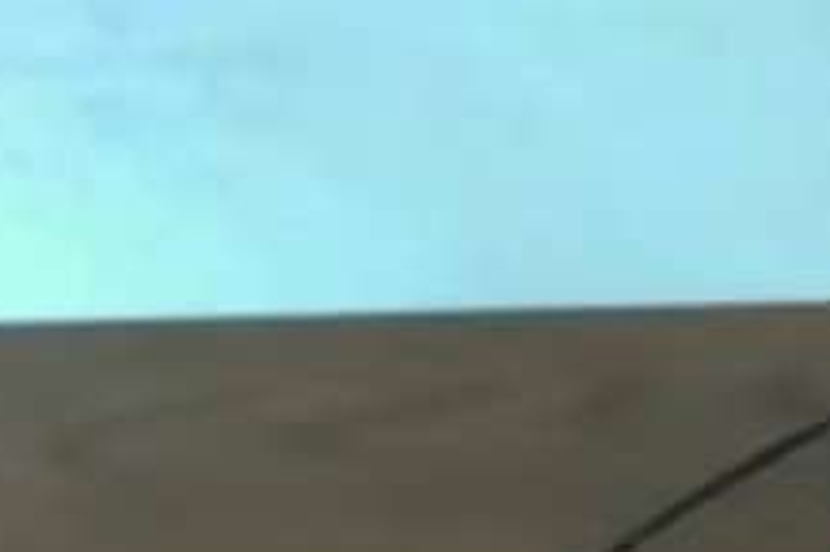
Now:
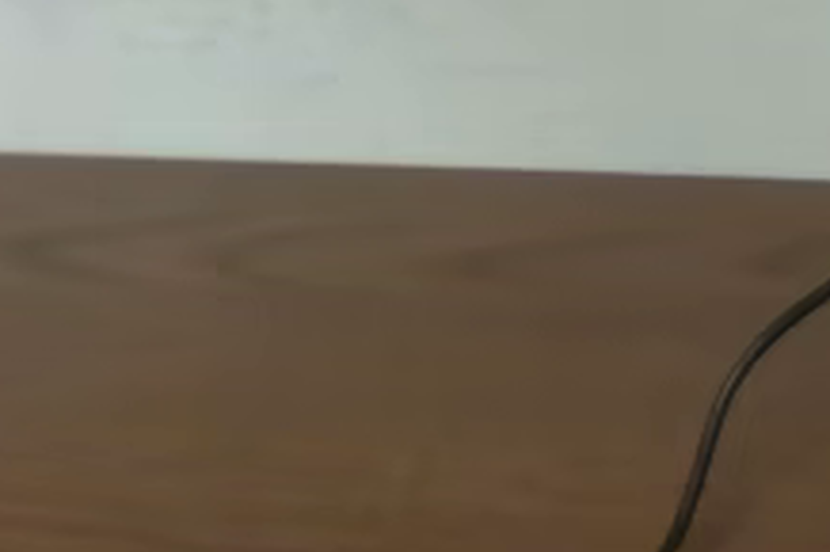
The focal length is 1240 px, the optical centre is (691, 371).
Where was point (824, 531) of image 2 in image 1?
out of view
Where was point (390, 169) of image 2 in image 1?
[220, 320]
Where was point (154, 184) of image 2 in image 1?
out of view
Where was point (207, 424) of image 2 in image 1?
out of view
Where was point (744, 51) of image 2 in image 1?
[552, 200]
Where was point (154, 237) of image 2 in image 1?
out of view
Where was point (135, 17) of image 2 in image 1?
out of view
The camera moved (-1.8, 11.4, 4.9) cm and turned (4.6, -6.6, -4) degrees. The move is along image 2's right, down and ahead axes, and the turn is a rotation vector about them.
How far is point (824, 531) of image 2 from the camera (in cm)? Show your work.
In image 1: out of view, so can't triangulate
Depth ~ 38.4 cm
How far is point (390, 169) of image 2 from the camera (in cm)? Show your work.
In image 1: (220, 320)
Lens distortion: small
Without the rotation = (220, 320) rotated by (-4.6, 6.6, 4) degrees = (379, 393)
Parallax in y = 393 - 169 = 224 px
Pixels from centre = 393 - 371 = 22 px
Depth = (focal length * move down - pixels from centre * move ahead) / parallax = (1240 * 11.4 - 22 * 4.9) / 224 = (14136 - 107.8) / 224 = 14028.2 / 224 = 62.6 cm
